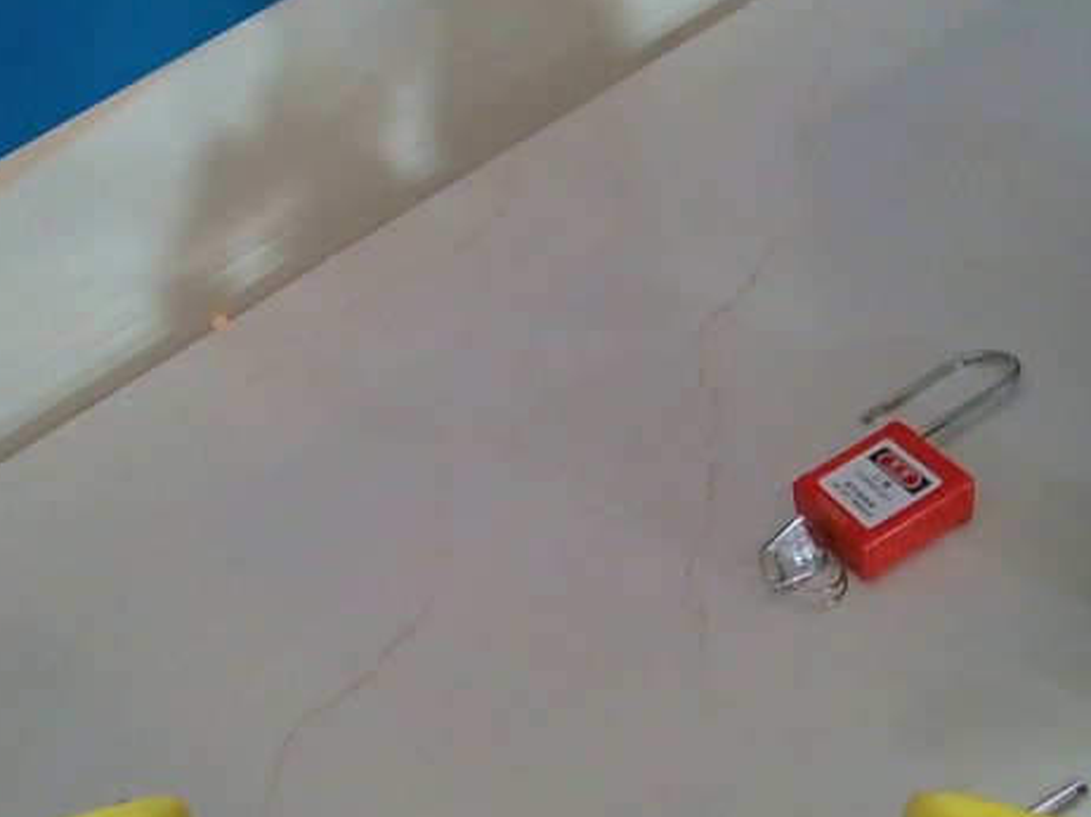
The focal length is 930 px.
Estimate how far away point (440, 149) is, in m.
0.582
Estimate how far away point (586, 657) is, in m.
0.326
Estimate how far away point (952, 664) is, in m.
0.283
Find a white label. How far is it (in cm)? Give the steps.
Location: (877, 482)
Edges: (844, 506), (915, 459)
Apparent span = √((915 - 844)² + (506 - 459)²) = 85 px
Actual span ≈ 2.9 cm
Depth = focal length · actual span / apparent span = 930 · 2.9 / 85 = 31.7 cm
